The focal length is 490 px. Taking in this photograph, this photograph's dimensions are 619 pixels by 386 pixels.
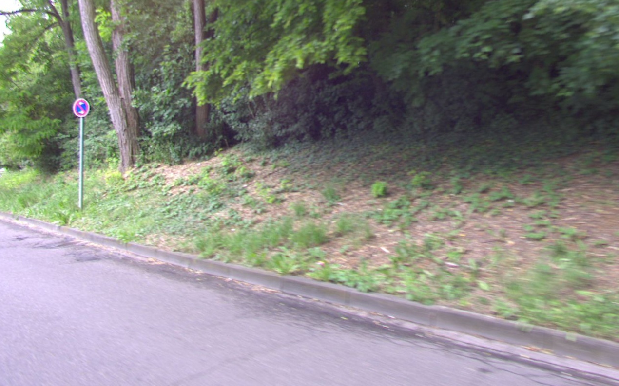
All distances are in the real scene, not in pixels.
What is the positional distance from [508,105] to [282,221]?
4.80 meters

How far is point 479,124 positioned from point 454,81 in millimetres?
1047

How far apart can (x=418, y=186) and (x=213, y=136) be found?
305 inches

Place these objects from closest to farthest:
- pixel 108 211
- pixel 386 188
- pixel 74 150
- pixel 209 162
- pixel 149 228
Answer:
1. pixel 386 188
2. pixel 149 228
3. pixel 108 211
4. pixel 209 162
5. pixel 74 150

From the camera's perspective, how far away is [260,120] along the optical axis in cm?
1223

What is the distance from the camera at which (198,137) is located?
43.9 feet

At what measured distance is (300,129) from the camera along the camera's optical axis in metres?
11.9

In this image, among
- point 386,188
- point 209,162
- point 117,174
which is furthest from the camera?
point 117,174

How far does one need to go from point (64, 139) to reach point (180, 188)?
10576 millimetres

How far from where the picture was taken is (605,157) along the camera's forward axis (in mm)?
6534

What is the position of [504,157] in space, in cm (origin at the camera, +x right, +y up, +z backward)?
(300, 53, -739)

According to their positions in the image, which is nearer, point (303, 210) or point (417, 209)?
point (417, 209)

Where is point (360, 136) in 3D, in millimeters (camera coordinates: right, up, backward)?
(1131, 1221, -10648)

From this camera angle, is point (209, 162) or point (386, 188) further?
point (209, 162)

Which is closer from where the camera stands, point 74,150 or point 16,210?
point 16,210

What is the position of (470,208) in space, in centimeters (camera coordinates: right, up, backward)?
(211, -20, -633)

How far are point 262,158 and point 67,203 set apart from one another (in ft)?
17.0

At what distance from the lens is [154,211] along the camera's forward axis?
988cm

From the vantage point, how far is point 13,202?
47.3 feet

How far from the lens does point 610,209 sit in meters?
5.40

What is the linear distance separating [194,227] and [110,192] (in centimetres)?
481

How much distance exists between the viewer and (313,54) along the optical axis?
688cm

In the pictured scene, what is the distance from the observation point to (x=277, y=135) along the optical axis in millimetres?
12478
